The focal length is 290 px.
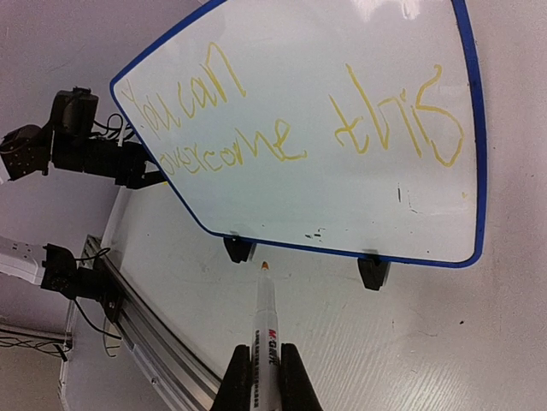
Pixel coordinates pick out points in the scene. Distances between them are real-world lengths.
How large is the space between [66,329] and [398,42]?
937 mm

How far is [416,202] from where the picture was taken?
16.5 centimetres

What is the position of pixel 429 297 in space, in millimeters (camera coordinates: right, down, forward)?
(129, 73, 203)

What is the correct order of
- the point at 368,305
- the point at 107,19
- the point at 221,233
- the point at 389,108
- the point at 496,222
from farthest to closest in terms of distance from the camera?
the point at 107,19 → the point at 221,233 → the point at 368,305 → the point at 496,222 → the point at 389,108

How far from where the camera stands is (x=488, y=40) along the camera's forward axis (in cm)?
21.8

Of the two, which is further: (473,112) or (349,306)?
(349,306)

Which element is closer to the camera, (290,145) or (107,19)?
(290,145)

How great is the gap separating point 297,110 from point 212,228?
0.704 feet

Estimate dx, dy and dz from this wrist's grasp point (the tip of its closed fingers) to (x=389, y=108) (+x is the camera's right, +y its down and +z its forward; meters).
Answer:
(0.059, -0.101, 0.041)

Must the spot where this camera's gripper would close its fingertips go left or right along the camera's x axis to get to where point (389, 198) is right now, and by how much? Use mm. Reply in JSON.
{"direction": "right", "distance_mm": 75}

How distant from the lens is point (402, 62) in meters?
0.114

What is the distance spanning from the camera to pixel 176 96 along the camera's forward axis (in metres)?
0.213

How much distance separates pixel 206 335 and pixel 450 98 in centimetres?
35.3

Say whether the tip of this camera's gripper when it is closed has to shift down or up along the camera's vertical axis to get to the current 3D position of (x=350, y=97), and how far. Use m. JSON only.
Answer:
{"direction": "up", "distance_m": 0.108}

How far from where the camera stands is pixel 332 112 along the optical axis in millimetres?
156

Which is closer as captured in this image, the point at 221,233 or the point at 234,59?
the point at 234,59

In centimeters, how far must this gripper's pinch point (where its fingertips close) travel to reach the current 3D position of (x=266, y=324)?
1.2

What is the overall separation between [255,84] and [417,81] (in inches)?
3.73

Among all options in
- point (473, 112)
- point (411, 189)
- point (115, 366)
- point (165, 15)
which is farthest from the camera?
point (165, 15)

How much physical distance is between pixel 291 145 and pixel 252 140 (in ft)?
0.104

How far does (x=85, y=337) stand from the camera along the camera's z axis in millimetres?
584

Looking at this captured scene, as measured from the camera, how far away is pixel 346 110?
150 millimetres

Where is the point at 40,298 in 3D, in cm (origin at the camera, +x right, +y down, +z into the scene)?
(-60.9, 24.7, 59.9)

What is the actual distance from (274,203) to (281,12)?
15.3cm

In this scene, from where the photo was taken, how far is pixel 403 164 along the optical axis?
0.154 m

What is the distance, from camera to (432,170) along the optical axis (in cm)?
14.5

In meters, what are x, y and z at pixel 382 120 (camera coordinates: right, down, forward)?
(0.060, -0.045, 0.142)
